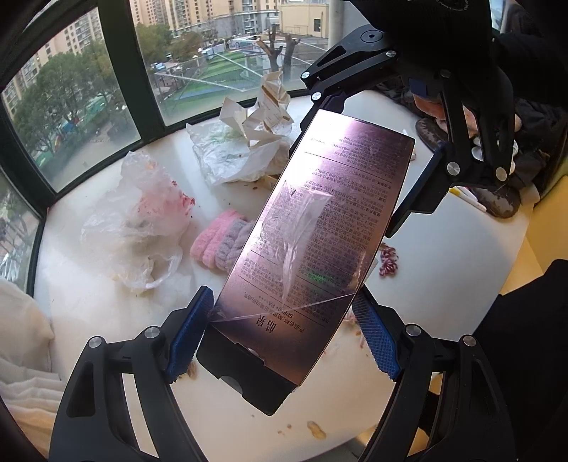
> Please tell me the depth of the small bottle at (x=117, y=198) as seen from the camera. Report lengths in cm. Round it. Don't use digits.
no small bottle visible
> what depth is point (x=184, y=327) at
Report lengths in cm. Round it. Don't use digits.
eight centimetres
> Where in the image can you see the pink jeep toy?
no pink jeep toy in view
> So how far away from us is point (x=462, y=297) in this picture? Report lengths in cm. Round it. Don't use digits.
twenty-seven centimetres
